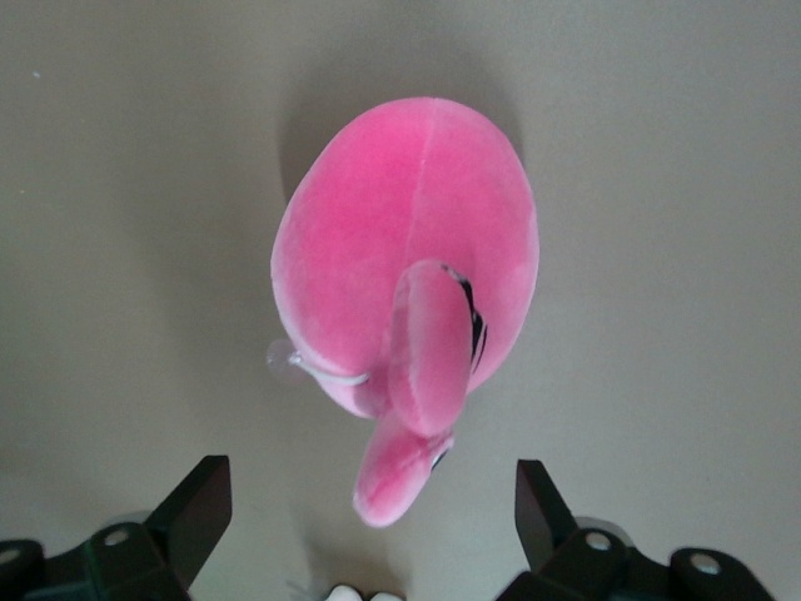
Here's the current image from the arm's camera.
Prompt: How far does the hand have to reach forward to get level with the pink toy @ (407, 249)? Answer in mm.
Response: 44 millimeters

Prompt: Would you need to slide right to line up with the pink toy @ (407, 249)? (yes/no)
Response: Yes

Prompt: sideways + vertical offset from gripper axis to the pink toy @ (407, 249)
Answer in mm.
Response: Right 11 millimeters, up 82 millimeters

